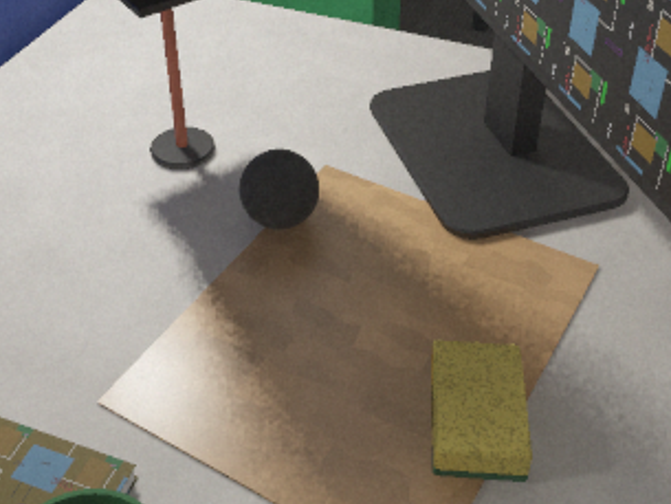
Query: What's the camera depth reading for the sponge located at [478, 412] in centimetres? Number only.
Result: 63.3
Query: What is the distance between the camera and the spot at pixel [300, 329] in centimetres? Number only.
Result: 71.9
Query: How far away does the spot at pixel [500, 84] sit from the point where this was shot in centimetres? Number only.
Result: 84.0
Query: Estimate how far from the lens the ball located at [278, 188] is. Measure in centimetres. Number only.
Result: 75.1
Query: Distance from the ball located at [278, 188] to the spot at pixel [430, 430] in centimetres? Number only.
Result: 22.1
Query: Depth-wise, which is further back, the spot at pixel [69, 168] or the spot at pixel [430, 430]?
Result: spot at pixel [69, 168]
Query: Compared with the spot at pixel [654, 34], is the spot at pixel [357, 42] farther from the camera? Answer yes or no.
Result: yes
